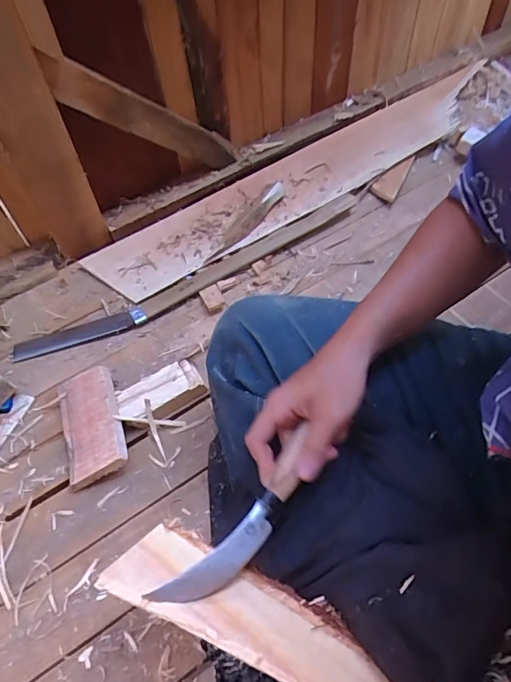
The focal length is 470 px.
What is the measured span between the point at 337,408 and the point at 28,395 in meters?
0.492

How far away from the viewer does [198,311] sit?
0.736 m

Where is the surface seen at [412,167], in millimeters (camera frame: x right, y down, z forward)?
(291, -321, 866)

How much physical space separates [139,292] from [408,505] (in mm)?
534

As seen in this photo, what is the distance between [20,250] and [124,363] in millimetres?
293

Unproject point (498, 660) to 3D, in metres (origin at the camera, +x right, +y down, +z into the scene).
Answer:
(0.172, 0.226, 0.331)

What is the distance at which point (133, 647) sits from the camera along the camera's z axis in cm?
49.9

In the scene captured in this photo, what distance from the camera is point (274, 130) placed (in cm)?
90.3

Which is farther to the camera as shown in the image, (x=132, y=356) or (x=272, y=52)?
(x=272, y=52)

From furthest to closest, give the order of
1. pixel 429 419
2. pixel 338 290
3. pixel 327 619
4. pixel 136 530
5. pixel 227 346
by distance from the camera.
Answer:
1. pixel 338 290
2. pixel 136 530
3. pixel 227 346
4. pixel 429 419
5. pixel 327 619

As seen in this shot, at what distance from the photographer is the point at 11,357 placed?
28.01 inches

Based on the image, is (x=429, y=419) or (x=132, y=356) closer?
(x=429, y=419)

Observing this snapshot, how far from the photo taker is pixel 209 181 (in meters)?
0.860

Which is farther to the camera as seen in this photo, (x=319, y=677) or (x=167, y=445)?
(x=167, y=445)

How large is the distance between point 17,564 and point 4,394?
22.7cm

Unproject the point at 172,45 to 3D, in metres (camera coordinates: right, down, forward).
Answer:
(-0.136, -0.485, 0.766)

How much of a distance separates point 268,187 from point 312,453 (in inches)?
23.18

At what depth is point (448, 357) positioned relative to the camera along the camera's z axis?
46.9 cm

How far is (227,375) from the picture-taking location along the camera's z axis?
1.585 ft

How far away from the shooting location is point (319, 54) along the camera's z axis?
85.2cm

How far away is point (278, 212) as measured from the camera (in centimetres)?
81.2

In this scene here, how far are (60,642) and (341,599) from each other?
1.123ft

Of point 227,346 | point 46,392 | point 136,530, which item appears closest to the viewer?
point 227,346
